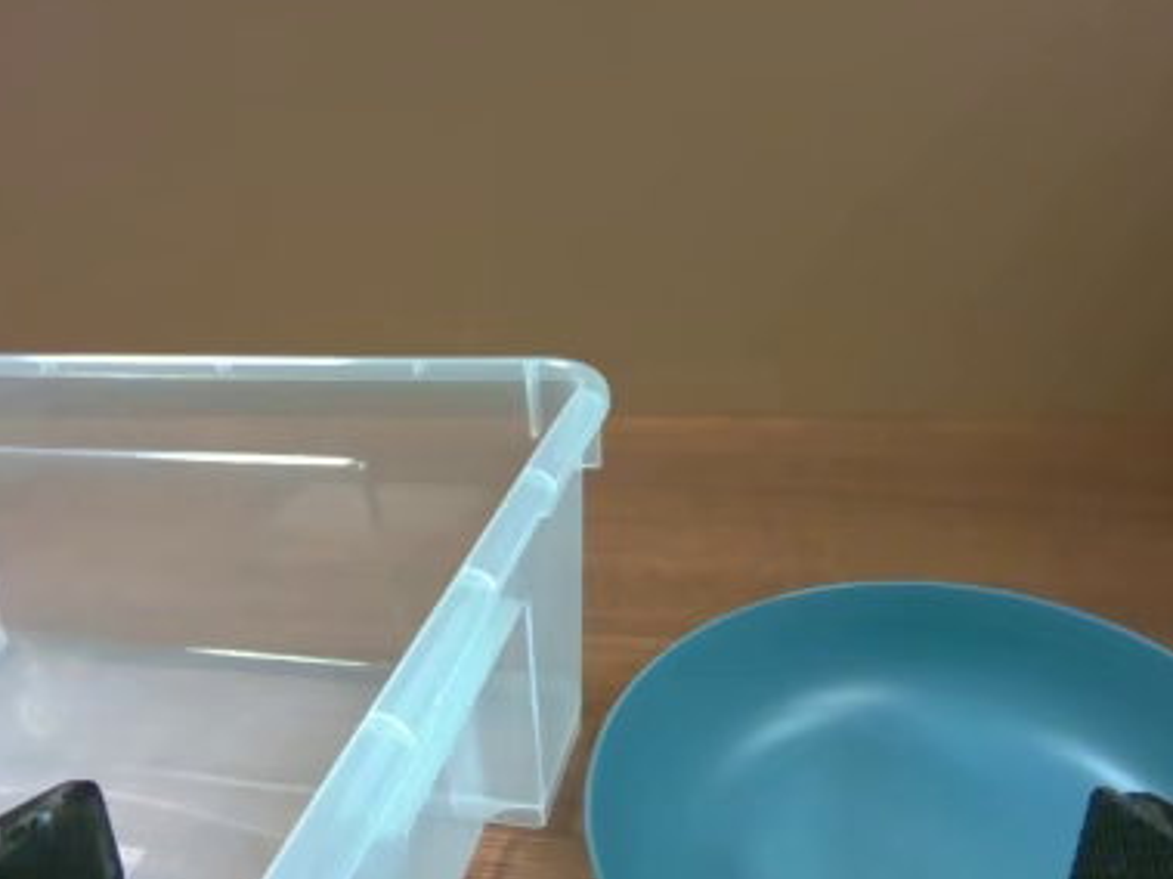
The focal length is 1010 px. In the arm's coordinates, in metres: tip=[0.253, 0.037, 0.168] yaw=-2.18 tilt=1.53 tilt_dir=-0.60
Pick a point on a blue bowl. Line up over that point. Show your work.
Blue bowl: at (861, 747)
Spot straight below the gripper: below the image
Error right in the image ~ 0.072 m
Error up in the image ~ 0.206 m
Image right, in the arm's axes = (cos(yaw), sin(yaw)) = (cos(-2.18), sin(-2.18)) = (-0.572, -0.820)
Image up, in the arm's axes = (-sin(yaw), cos(yaw)) = (0.820, -0.572)
Move = error right * image right + error up * image up = 0.072 * (-0.572, -0.820) + 0.206 * (0.820, -0.572) = (0.128, -0.177) m
Goal = tip + move = (0.253, 0.037) + (0.128, -0.177) = (0.381, -0.140) m
Distance to move = sqrt(0.128**2 + (-0.177)**2) = 0.218 m
Lined up to begin with (within 0.02 m)? 0.218 >= 0.02, so no
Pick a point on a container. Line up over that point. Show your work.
Container: at (187, 580)
Spot straight below the gripper: below the image
Error right in the image ~ -0.194 m
Error up in the image ~ 0.282 m
Image right, in the arm's axes = (cos(yaw), sin(yaw)) = (cos(-2.18), sin(-2.18)) = (-0.572, -0.820)
Image up, in the arm's axes = (-sin(yaw), cos(yaw)) = (0.820, -0.572)
Move = error right * image right + error up * image up = -0.194 * (-0.572, -0.820) + 0.282 * (0.820, -0.572) = (0.342, -0.002) m
Goal = tip + move = (0.253, 0.037) + (0.342, -0.002) = (0.595, 0.035) m
Distance to move = sqrt(0.342**2 + (-0.002)**2) = 0.342 m
Lined up to begin with (within 0.02 m)? 0.342 >= 0.02, so no
